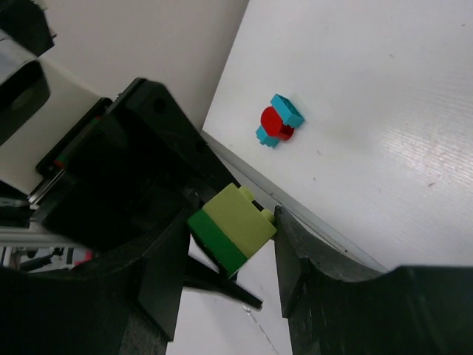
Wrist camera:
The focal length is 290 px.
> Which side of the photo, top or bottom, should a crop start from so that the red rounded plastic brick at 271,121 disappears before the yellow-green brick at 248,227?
top
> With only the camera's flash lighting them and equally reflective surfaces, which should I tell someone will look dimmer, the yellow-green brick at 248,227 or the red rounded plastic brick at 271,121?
the red rounded plastic brick
